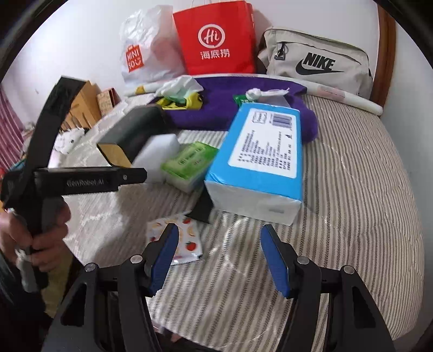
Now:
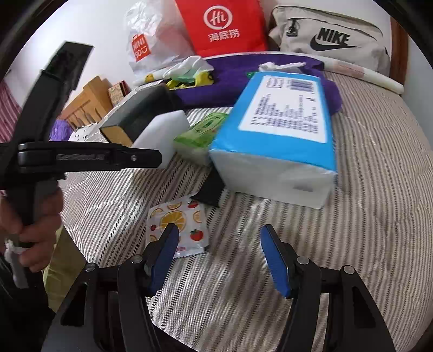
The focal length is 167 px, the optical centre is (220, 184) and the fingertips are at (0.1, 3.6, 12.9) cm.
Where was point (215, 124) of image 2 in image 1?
[197, 156]
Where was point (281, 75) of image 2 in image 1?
[265, 108]
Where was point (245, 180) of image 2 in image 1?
[231, 203]
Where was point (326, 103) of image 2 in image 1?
[301, 139]
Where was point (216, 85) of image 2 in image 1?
[205, 109]
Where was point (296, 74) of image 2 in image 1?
[279, 107]
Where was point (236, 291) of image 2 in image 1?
[225, 292]
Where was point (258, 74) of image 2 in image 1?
[245, 106]
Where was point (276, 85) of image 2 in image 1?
[260, 121]
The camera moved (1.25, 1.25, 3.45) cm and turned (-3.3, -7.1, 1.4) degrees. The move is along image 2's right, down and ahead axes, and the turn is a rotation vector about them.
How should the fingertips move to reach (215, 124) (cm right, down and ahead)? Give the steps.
In image 1: (197, 156)
Lens distortion: too large to triangulate
Depth by eye: about 18.3 cm
Right of the camera: about -0.6 cm
Down from the camera: about -6.9 cm
Offset = (right, down, depth) - fingertips = (-0.6, -6.9, 18.3) - (0.1, 3.6, 12.9) = (-0.7, -10.5, 5.4) cm
Between the fingers? no
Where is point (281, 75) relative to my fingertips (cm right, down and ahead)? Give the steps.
In image 1: (265, 108)
Lens distortion: too large to triangulate
Depth by eye: about 16.2 cm
Right of the camera: about 7.5 cm
Down from the camera: about -13.3 cm
Offset = (right, down, depth) - fingertips = (7.5, -13.3, 16.2) - (0.1, 3.6, 12.9) = (7.4, -16.9, 3.3) cm
Between the fingers? no
